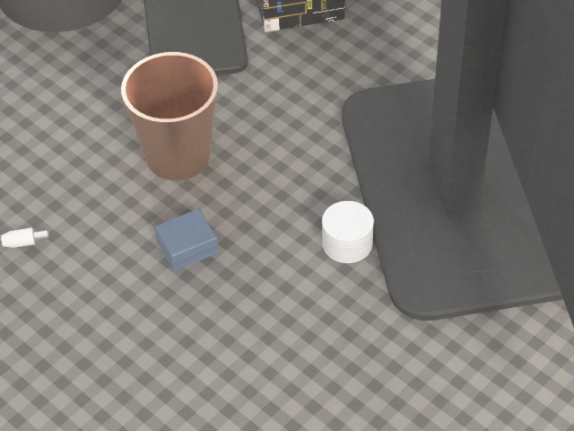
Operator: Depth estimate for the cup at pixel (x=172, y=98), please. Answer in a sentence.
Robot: The cup at pixel (x=172, y=98) is at a depth of 109.3 cm.
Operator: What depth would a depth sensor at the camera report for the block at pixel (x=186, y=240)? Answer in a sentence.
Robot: The range from the camera to the block at pixel (x=186, y=240) is 103.0 cm.
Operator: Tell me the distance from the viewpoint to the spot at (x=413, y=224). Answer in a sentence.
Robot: Looking through the camera, the spot at (x=413, y=224) is about 104.6 cm away.
